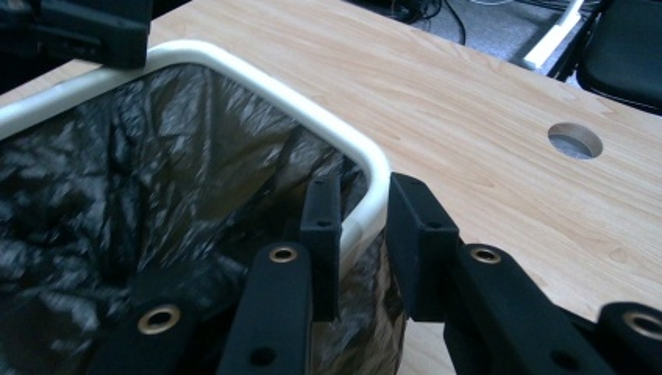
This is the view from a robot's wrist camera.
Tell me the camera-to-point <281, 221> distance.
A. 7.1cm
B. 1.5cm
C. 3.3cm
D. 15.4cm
D
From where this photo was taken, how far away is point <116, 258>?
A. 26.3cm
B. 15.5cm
B
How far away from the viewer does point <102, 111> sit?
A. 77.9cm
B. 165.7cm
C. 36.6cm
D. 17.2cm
D
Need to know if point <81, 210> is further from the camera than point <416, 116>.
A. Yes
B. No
B
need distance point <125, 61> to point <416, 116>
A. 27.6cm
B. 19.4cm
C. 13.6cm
A
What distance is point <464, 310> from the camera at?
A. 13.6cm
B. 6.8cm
B
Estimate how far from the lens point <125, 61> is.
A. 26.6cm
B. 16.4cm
B
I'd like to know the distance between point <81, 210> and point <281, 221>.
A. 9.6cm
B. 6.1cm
A
